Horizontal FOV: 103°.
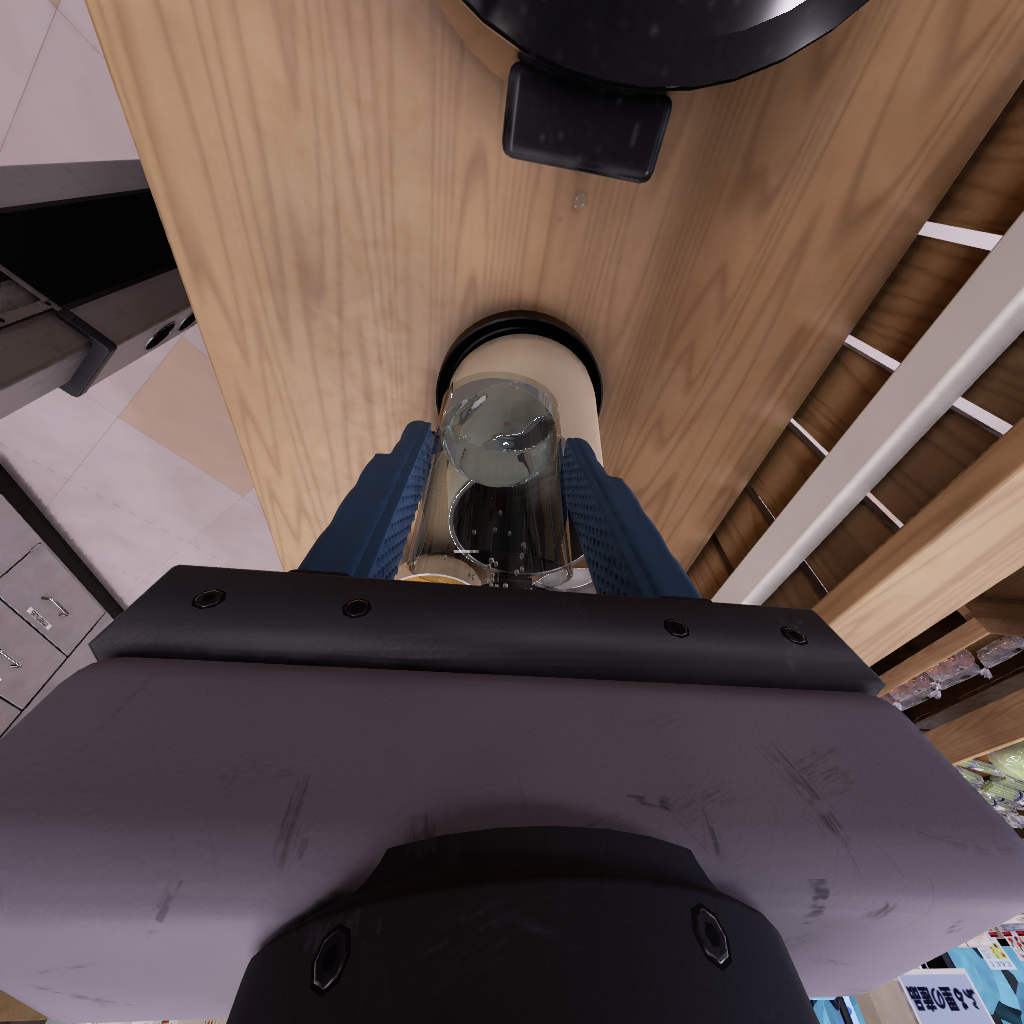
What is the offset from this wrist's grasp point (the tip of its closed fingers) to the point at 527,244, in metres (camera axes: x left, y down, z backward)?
(-0.021, -0.209, -0.158)

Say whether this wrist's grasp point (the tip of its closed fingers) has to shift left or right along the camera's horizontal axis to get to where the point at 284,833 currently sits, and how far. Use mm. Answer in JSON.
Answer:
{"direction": "left", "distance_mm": 16}

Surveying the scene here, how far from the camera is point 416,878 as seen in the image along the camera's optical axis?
0.127 feet

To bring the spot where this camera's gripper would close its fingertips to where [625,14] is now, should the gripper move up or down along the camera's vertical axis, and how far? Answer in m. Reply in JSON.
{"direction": "up", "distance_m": 0.151}

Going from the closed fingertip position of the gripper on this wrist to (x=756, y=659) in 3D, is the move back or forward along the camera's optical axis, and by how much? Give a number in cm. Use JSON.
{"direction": "back", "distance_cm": 13.3}

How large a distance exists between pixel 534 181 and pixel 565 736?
16.19 inches

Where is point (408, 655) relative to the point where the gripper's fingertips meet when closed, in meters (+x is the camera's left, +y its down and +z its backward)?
(0.009, 0.053, 0.142)

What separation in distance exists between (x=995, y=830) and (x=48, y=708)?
118 millimetres

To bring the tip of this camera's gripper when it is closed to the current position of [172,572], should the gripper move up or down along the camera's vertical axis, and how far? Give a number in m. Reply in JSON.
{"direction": "down", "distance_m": 0.041}

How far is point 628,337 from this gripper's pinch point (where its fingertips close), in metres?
0.290

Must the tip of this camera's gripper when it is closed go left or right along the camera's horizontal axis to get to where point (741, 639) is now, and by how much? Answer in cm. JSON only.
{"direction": "right", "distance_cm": 5.0}

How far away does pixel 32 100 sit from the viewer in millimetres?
889

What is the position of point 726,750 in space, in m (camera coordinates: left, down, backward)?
(-0.029, 0.033, -0.056)

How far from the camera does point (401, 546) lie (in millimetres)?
136

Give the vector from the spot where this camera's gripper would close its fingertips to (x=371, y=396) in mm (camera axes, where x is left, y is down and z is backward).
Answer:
(151, -100, -253)

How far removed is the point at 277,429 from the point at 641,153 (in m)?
0.452

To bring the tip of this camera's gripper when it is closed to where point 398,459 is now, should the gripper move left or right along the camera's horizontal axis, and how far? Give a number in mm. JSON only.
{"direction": "left", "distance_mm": 35}

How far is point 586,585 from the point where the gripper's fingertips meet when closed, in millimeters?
521

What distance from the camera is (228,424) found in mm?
1429

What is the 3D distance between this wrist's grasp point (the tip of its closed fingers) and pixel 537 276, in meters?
0.260
